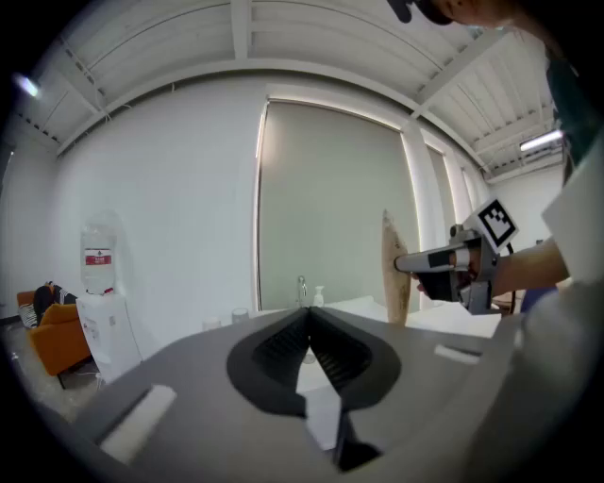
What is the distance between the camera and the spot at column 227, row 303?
Somewhere near 0.688 m.

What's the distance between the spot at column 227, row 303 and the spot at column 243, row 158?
That's roughly 0.856 m.

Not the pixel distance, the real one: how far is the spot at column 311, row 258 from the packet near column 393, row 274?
My estimate is 0.765 m.

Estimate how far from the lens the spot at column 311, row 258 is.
Roughly 0.955 m from the viewpoint.

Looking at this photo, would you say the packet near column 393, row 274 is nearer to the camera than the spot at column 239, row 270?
yes

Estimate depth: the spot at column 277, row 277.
It's 0.900 m away.

